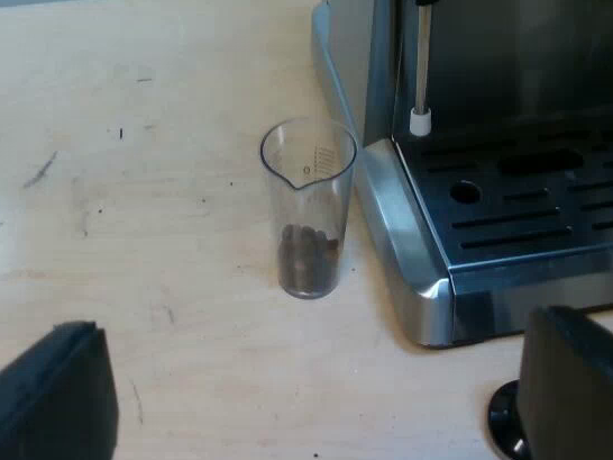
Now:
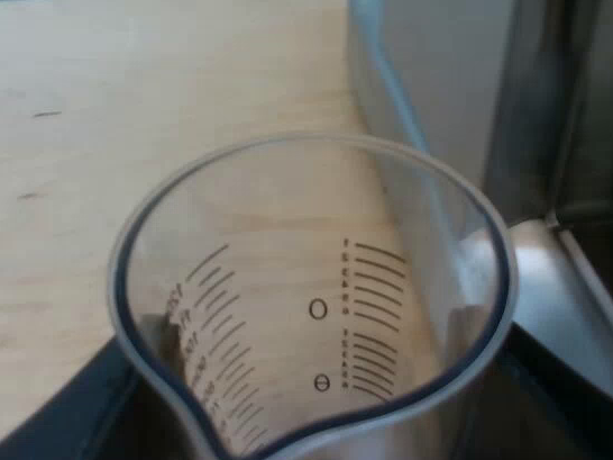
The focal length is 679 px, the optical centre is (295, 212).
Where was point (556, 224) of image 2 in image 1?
[393, 140]
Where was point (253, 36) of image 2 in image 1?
[254, 27]
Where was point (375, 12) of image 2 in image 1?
[325, 30]
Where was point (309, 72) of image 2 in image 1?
[289, 53]
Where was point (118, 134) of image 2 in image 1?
[187, 92]
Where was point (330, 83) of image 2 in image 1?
[301, 60]
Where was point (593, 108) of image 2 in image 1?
[401, 97]
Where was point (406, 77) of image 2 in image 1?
[339, 71]
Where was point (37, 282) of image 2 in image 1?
[166, 169]
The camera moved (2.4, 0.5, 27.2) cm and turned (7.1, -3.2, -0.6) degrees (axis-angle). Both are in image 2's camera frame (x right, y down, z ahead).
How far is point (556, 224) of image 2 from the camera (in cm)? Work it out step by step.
Match in image 1: (393, 140)
Lens distortion: small
Without the rotation = (393, 140) rotated by (-7.1, 3.2, 0.6) degrees = (432, 225)
Parallax in x = 432 - 556 = -124 px
Pixels from centre = 432 - 295 = 137 px
Depth = (focal length · move right - pixels from centre · move ahead) / parallax = (679 · 2.4 - 137 · 27.2) / (-124) = (1629.6 - 3726.4) / (-124) = -2096.8 / (-124) = 16.9 cm
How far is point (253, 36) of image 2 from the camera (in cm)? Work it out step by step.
Match in image 1: (254, 27)
Lens distortion: small
Without the rotation = (254, 27) rotated by (-7.1, 3.2, 0.6) degrees = (294, 115)
Parallax in y = 115 - 36 = 79 px
Pixels from centre = 115 - 212 = -97 px
Depth = (focal length · move down - pixels from centre · move ahead) / parallax = (679 · 0.5 - (-97) · 27.2) / 79 = (339.5 - (-2638.4)) / 79 = 2977.9 / 79 = 37.7 cm
